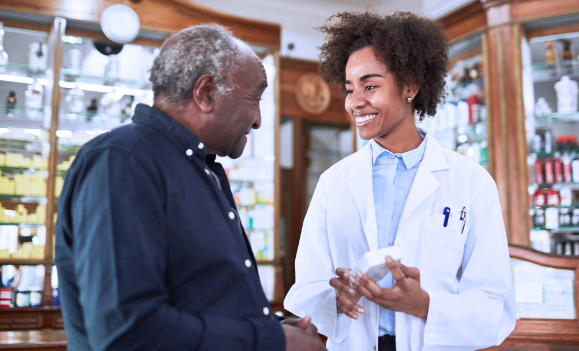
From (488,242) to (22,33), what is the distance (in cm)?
430

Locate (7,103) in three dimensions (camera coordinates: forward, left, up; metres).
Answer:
(4.19, 2.37, 0.61)

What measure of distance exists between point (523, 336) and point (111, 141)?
1993 mm

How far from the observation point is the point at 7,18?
4262mm

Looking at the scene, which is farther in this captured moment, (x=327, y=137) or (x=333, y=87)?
(x=327, y=137)

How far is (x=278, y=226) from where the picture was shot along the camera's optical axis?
495cm

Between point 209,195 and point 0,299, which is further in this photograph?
point 0,299

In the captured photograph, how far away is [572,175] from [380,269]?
357 cm

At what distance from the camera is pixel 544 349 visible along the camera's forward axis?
2.10 meters

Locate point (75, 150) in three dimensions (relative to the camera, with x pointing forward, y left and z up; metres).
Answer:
(4.29, 1.84, 0.22)

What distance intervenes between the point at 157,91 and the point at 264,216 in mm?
3897

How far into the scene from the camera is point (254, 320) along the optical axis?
3.29 feet

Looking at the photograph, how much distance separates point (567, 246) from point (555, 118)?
1078 millimetres

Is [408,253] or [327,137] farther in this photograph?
[327,137]

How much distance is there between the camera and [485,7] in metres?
4.32

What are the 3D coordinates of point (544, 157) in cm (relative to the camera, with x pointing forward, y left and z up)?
(420, -215, 15)

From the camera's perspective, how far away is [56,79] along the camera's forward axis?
13.8 feet

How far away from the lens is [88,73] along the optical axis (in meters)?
4.47

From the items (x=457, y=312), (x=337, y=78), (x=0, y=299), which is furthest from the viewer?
(x=0, y=299)

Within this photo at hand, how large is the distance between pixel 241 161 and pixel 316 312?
11.9 ft

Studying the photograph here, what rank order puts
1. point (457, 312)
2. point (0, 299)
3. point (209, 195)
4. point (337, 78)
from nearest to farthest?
point (209, 195)
point (457, 312)
point (337, 78)
point (0, 299)

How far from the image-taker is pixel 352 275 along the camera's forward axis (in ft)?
4.32

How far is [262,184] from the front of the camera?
5.05 metres
